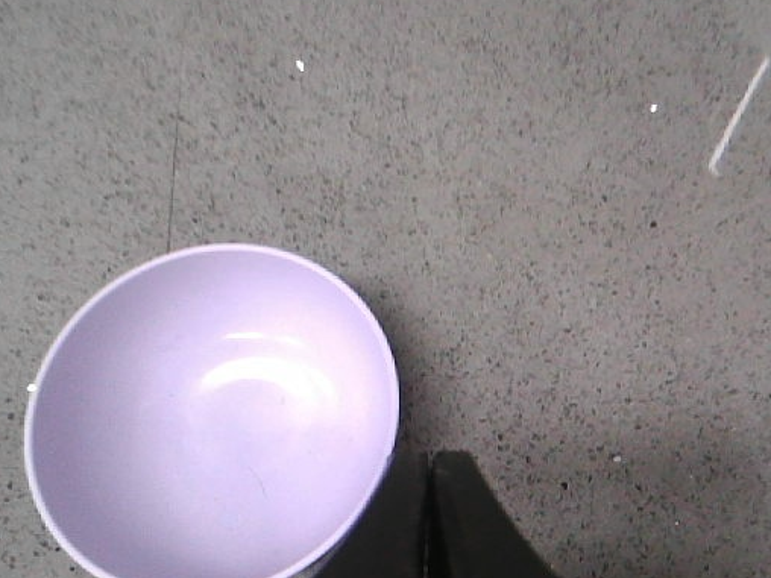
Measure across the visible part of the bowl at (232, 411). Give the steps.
Real span ≈ 13.6 cm
Edges: (38, 509), (384, 336)
Span in the image = sqrt((384 - 38)^2 + (509 - 336)^2) = 387 px
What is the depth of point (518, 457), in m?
0.324
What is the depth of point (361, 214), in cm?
37.2
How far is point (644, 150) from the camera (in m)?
0.389
